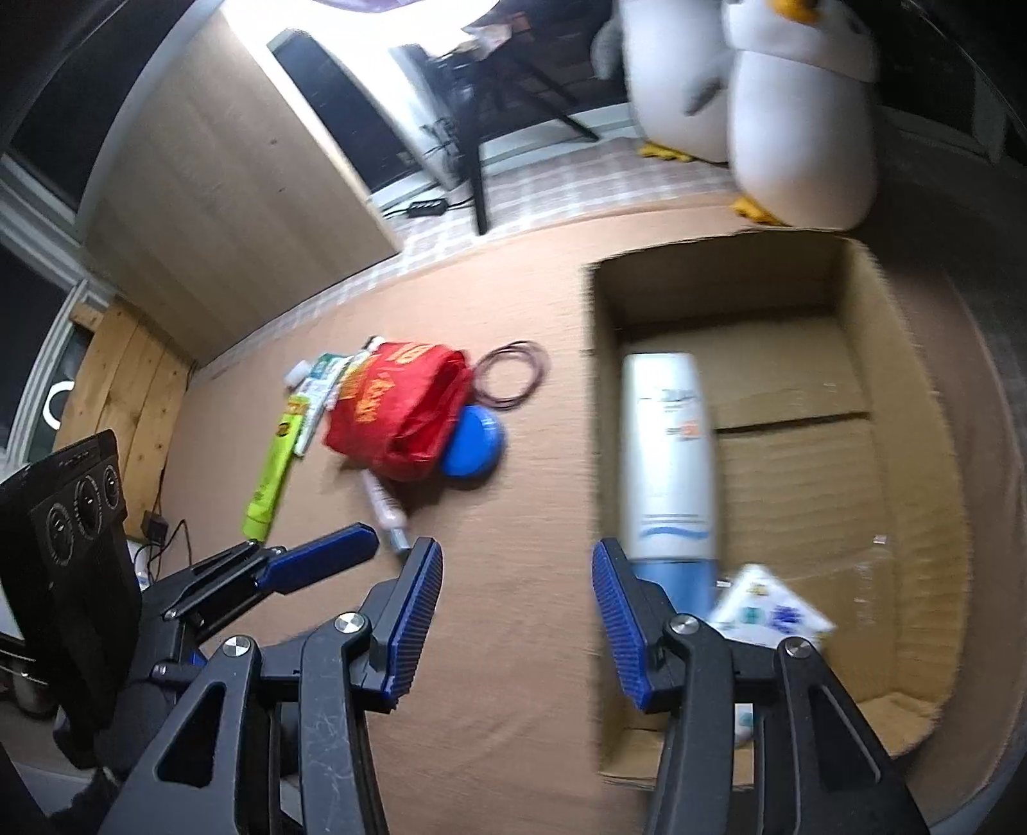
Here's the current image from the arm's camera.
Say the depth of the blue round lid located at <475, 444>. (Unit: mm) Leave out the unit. 253
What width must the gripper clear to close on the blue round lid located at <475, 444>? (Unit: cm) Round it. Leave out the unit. 3
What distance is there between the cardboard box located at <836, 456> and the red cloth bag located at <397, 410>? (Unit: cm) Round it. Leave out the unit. 27
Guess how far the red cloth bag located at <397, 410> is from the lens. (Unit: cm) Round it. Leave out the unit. 25
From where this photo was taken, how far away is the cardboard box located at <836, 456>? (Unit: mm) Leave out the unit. 167
